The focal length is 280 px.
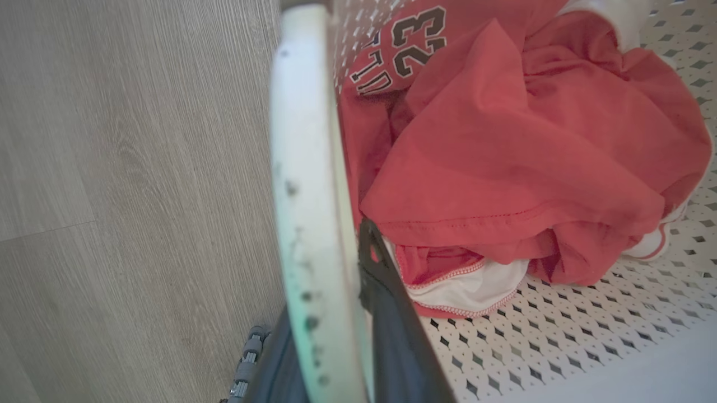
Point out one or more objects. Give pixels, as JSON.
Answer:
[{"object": "white handle", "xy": [305, 167]}]

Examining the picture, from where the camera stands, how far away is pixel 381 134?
167 millimetres

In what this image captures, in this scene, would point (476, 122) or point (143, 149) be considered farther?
point (143, 149)

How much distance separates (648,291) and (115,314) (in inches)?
23.95

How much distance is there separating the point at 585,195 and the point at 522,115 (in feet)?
0.209

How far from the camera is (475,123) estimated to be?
0.118m

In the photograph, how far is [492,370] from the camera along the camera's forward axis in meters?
0.142

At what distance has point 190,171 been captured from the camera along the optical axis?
0.379m

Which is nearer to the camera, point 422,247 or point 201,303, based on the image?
point 422,247

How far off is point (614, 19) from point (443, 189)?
141 mm

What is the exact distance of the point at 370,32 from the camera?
145 millimetres

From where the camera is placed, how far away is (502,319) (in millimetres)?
172

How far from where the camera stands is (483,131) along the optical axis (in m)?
0.121

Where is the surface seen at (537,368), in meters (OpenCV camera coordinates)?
(0.096, 0.094, 0.140)

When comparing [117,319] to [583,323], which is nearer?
[583,323]

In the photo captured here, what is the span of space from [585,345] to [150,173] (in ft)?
1.591

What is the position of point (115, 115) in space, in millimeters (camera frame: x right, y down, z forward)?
(-325, -103, 355)

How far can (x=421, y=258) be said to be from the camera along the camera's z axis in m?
0.169
